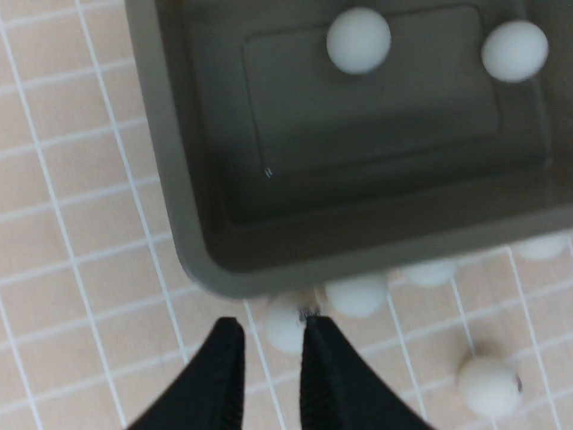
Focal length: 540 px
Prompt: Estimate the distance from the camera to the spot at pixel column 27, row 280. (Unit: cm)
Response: about 32.5 centimeters

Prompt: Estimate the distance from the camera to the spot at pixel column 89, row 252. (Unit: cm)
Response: about 33.3 centimeters

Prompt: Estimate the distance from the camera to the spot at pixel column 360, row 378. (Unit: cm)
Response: about 8.9 centimeters

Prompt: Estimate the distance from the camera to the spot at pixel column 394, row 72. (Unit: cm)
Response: about 37.2 centimeters

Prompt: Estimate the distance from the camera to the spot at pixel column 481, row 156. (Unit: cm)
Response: about 38.2 centimeters

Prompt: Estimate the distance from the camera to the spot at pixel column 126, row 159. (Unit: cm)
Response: about 33.9 centimeters

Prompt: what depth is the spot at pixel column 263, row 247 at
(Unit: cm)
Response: about 31.5 centimeters

